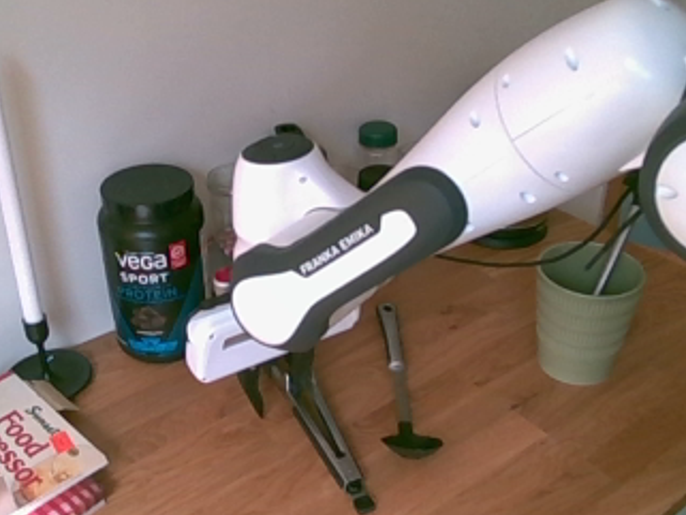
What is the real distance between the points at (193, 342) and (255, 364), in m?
0.084
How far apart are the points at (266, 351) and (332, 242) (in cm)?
29.9
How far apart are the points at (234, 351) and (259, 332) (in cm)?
17.7
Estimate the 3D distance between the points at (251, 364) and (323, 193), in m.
0.239
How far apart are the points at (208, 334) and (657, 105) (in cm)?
50.0
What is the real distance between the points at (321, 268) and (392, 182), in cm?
9.6
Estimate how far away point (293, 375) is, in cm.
99.3
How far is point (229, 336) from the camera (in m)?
0.882
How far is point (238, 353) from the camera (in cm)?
89.8
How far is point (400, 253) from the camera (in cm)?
61.8
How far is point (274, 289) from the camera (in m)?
0.698
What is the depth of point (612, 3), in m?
0.521
